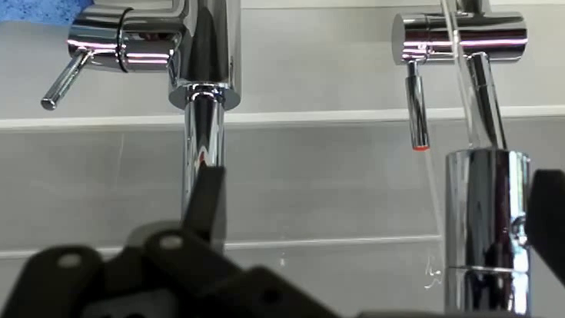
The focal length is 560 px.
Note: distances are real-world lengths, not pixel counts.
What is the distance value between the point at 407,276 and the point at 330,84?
166 mm

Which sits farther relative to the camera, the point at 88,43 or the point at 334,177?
the point at 334,177

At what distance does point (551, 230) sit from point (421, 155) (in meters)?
0.33

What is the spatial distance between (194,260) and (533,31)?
1.582ft

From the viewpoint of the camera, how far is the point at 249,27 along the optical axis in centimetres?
48.7

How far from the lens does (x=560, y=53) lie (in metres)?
0.50

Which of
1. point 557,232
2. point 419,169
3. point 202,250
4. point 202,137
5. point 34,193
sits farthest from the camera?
point 419,169

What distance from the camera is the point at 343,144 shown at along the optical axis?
0.47 m

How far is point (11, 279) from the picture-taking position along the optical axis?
41.7 centimetres

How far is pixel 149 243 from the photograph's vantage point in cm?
11.5

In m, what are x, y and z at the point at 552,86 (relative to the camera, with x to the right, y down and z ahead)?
(0.233, -0.063, 0.490)

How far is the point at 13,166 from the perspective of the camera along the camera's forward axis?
443 millimetres

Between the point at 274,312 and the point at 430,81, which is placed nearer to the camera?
the point at 274,312

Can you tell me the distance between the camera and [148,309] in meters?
0.12

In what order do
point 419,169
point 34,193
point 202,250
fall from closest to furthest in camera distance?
point 202,250
point 34,193
point 419,169

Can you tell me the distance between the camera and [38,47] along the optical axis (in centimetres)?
46.5

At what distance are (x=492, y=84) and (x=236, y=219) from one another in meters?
0.22

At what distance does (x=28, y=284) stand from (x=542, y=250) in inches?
5.00

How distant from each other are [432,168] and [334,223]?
0.314 ft

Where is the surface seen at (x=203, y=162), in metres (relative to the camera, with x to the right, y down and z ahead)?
(-0.054, 0.002, 0.382)

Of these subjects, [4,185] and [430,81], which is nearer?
[4,185]

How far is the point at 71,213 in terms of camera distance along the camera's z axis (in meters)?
0.43

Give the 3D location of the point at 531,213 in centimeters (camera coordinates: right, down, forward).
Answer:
(6.9, 1.5, 16.0)
